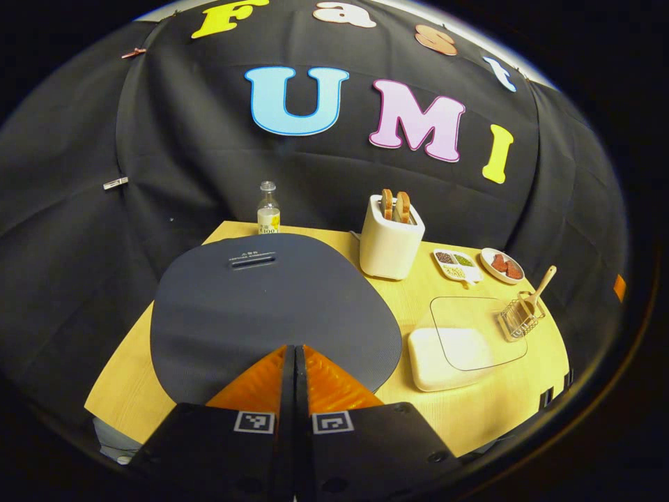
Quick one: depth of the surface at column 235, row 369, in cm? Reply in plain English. Close to 12.7 centimetres.
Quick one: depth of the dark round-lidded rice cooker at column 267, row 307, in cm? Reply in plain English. Looks like 17.5 centimetres.
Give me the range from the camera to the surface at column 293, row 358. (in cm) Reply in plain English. I'd estimate 12.5 centimetres.
